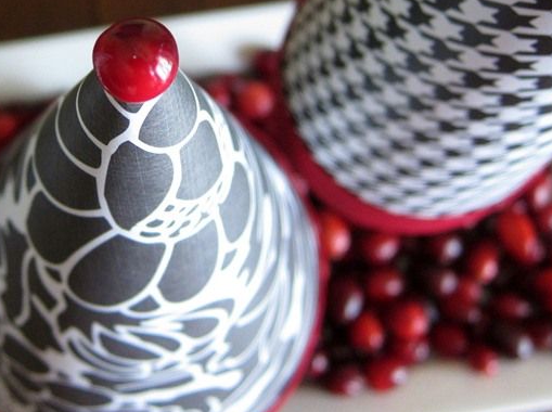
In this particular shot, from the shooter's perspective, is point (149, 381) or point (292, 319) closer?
point (149, 381)

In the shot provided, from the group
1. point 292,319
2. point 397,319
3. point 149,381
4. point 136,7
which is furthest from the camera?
point 136,7

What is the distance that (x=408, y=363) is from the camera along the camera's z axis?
36cm

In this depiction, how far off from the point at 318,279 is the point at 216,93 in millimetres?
106

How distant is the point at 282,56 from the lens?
309 millimetres

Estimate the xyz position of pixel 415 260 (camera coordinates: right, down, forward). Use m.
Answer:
(0.06, 0.02, 0.37)

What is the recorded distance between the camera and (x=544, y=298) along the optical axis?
1.19ft

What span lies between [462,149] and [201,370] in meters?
0.10

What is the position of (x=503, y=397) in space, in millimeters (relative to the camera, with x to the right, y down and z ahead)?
(96, 81, 351)

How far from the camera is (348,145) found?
29 centimetres

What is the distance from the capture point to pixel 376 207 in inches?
13.2

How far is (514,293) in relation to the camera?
372 mm

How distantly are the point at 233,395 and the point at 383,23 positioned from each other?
12 centimetres

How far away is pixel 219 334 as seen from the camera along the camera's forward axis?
0.70 feet

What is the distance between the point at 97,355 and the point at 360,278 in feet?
0.58

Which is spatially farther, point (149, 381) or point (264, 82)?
point (264, 82)

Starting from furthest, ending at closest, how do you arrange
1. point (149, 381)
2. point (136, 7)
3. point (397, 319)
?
point (136, 7), point (397, 319), point (149, 381)

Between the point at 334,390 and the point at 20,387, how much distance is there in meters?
0.15

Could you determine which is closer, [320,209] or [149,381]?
[149,381]

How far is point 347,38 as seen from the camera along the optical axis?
0.25 meters

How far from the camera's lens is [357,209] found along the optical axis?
34cm

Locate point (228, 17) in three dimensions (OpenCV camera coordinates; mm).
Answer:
(-21, -85, 373)

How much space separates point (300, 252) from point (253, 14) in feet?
0.48
